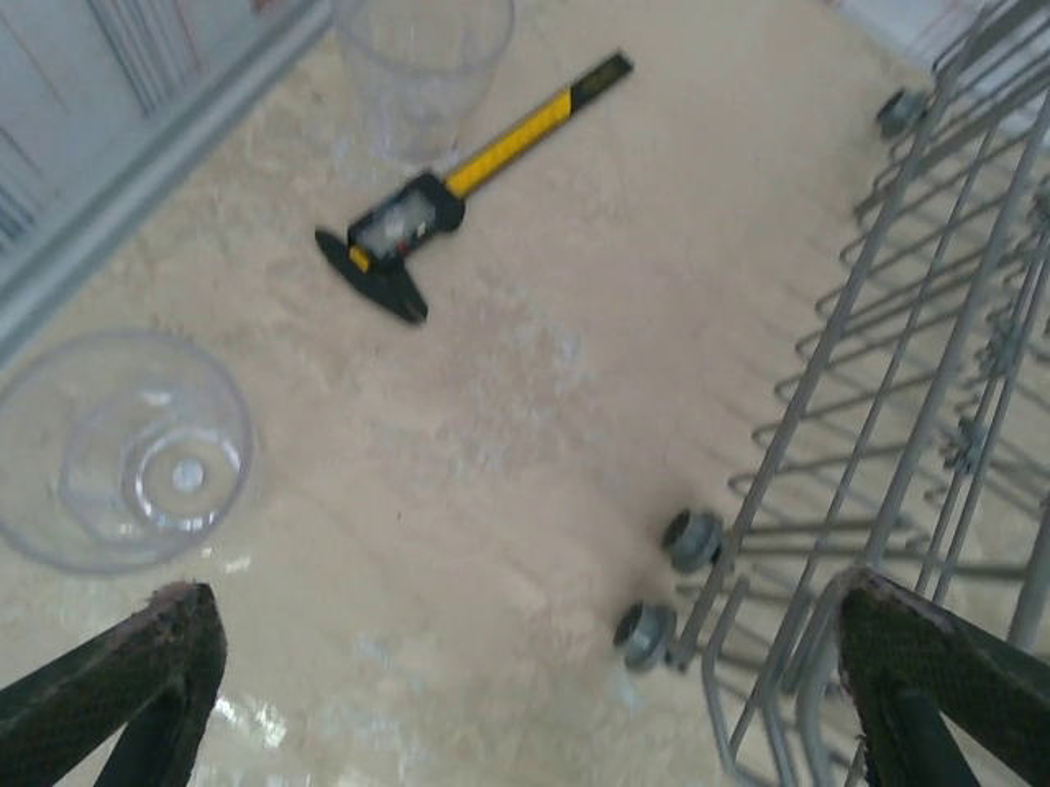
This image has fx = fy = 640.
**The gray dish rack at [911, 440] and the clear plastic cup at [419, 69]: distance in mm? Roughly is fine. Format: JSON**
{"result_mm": 245}

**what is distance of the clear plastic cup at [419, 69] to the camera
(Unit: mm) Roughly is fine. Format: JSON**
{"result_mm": 283}

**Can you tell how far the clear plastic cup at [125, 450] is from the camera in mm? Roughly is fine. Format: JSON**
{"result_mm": 291}

